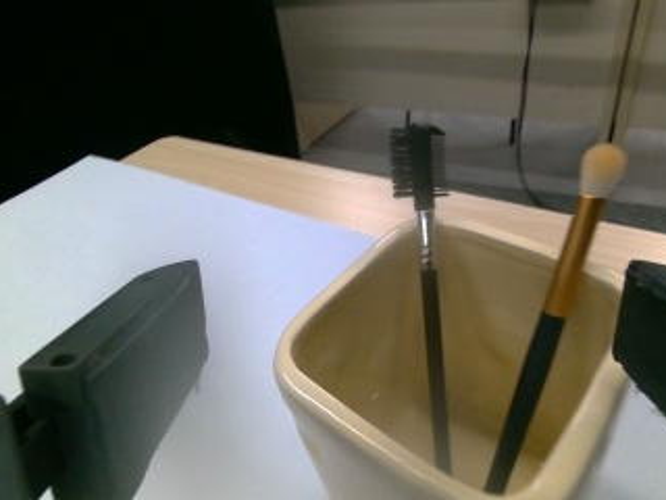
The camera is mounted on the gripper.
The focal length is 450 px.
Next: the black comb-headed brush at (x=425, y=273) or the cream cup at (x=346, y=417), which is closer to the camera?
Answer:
the cream cup
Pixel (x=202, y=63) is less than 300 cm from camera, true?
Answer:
yes
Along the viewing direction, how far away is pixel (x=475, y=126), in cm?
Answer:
184.6 cm
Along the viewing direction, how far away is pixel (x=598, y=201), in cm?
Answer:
11.7 cm
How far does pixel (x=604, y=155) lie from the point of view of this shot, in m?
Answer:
0.115 m
